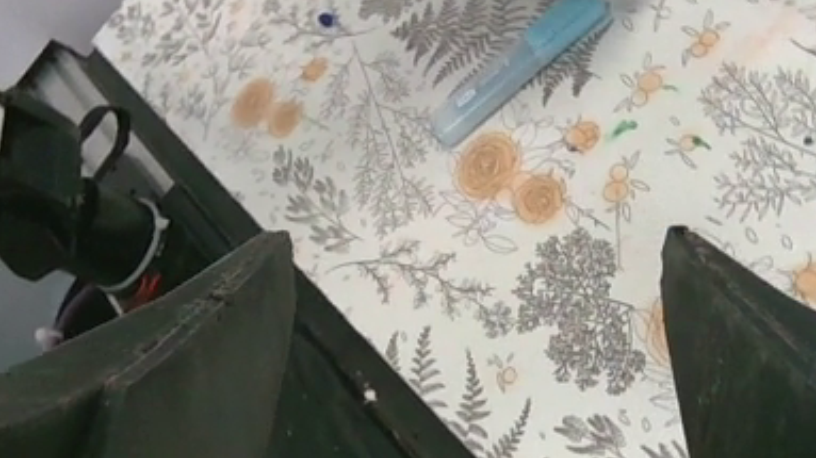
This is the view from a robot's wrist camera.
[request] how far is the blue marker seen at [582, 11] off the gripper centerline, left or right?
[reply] right 5.2 cm
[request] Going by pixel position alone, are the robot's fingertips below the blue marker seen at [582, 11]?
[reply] yes
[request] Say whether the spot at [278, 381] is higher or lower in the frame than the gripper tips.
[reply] lower
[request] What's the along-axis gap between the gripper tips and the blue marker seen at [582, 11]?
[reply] ~26.6 cm
